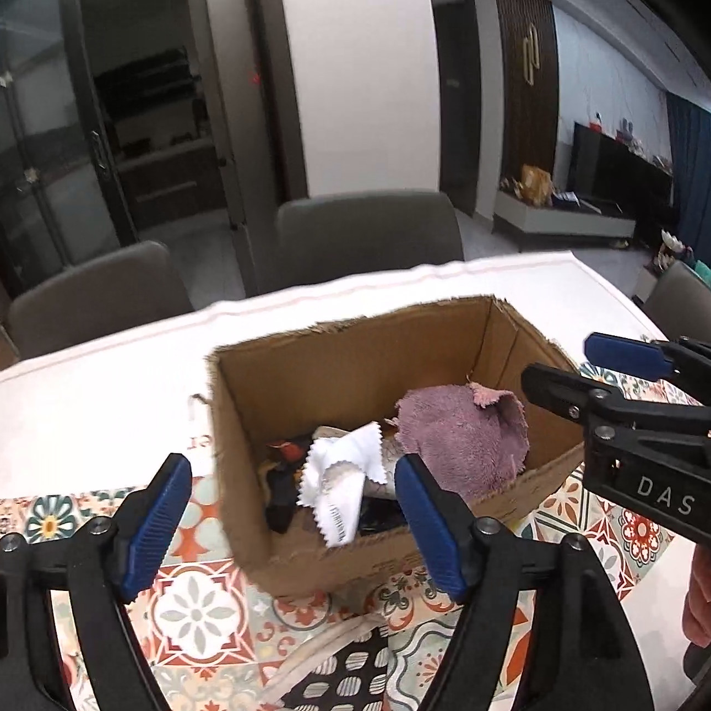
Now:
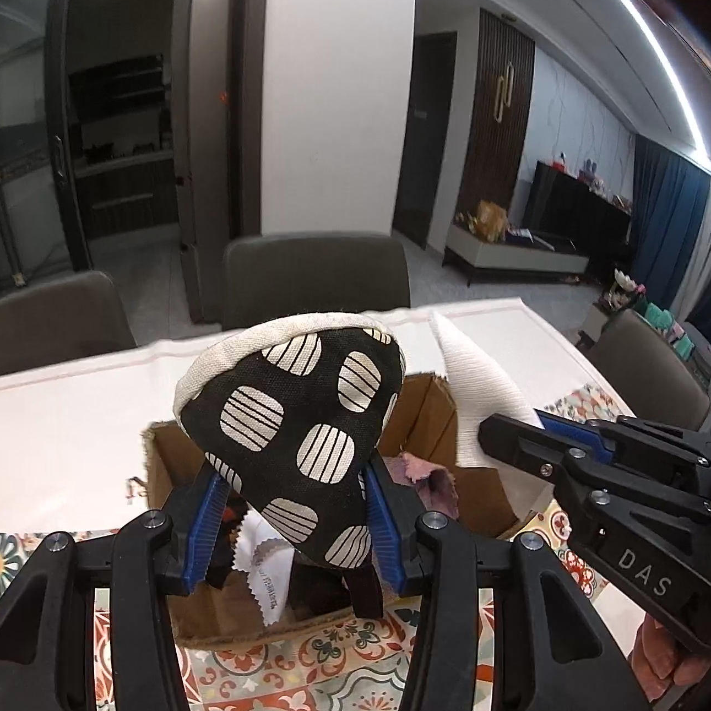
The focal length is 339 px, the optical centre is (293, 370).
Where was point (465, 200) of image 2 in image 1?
[508, 165]
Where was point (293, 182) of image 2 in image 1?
[336, 154]
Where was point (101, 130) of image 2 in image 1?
[135, 126]
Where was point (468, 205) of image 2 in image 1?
[512, 171]
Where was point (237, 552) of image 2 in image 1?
[303, 489]
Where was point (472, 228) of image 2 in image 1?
[518, 194]
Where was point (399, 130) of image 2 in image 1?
[433, 96]
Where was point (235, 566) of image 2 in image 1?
[301, 502]
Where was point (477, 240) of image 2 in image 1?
[524, 205]
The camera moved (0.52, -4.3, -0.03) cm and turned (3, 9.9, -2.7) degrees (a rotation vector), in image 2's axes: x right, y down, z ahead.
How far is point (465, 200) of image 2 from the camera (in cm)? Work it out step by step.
In image 1: (508, 165)
Lens distortion: too large to triangulate
Depth by eye: about 216.3 cm
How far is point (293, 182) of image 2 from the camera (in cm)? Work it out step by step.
In image 1: (336, 154)
Lens distortion: too large to triangulate
Depth by eye: about 114.7 cm
